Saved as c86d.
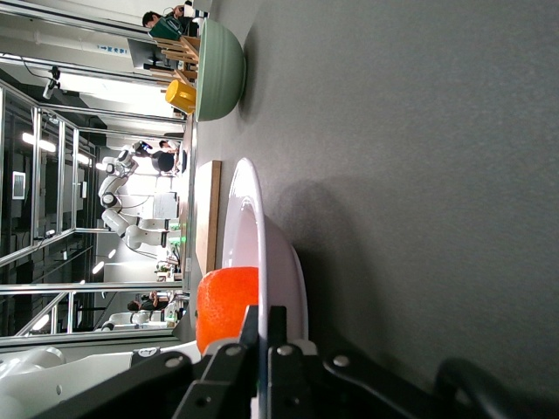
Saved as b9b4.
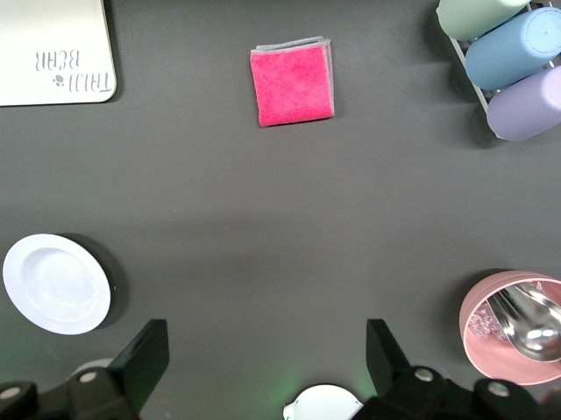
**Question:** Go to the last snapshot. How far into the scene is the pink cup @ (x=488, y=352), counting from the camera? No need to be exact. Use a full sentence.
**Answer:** By my estimate, the pink cup @ (x=488, y=352) is 591 mm from the camera.

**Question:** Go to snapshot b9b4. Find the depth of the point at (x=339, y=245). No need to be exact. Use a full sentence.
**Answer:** The distance between the lens and the point at (x=339, y=245) is 612 mm.

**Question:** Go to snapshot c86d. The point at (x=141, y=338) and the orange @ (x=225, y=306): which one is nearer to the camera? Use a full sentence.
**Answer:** Of the two, the point at (x=141, y=338) and the orange @ (x=225, y=306), the one nearest the camera is the orange @ (x=225, y=306).

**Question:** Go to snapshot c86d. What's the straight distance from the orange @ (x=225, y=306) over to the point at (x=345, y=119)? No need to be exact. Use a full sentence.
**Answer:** Measured in 3D, the distance from the orange @ (x=225, y=306) to the point at (x=345, y=119) is 126 mm.

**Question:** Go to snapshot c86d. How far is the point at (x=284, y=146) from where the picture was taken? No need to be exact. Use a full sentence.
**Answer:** The distance from the camera to the point at (x=284, y=146) is 272 mm.

